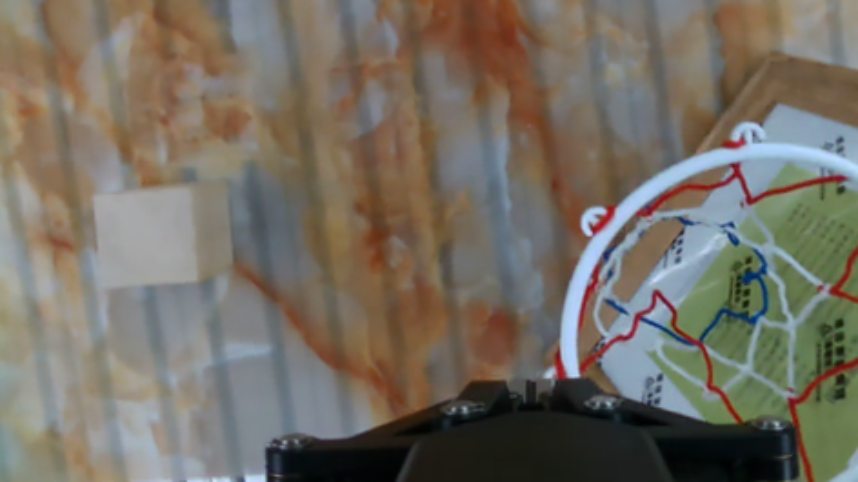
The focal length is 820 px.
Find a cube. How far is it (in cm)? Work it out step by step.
Pixel: (160, 224)
Endpoints: (160, 189), (167, 283)
Span in pixels = √((167 − 160)² + (283 − 189)²) = 94 px
True span ≈ 5.7 cm
Distance = focal length × true span ÷ span in pixels = 820 × 5.7 ÷ 94 = 49.7 cm
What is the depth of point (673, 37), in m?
0.55
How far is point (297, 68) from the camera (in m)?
0.55
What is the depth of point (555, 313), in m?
0.56
